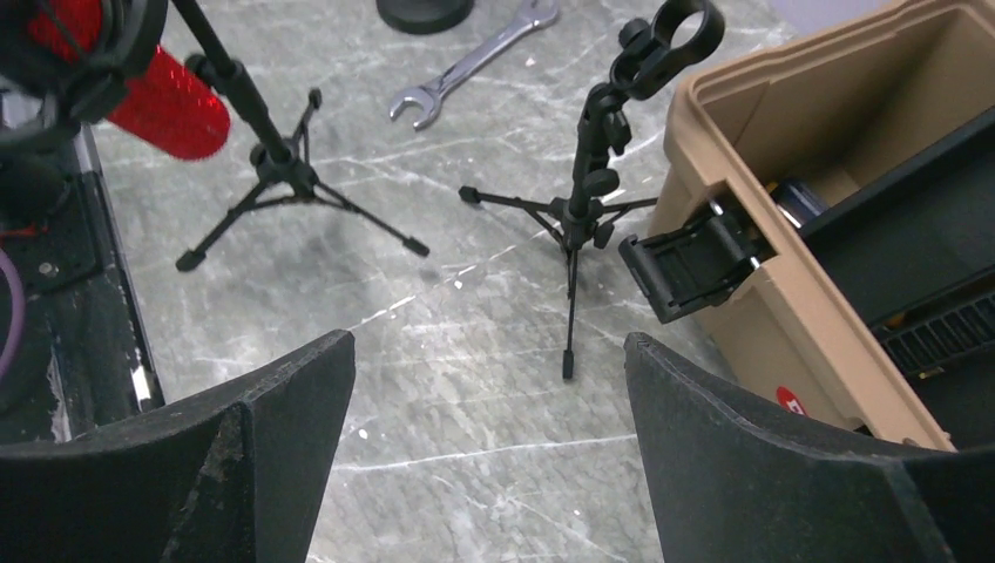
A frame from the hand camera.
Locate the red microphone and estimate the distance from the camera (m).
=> (164, 106), 0.201 meters
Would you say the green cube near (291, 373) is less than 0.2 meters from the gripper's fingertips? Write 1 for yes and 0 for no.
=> Green cube not found.
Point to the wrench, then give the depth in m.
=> (469, 70), 0.526 meters
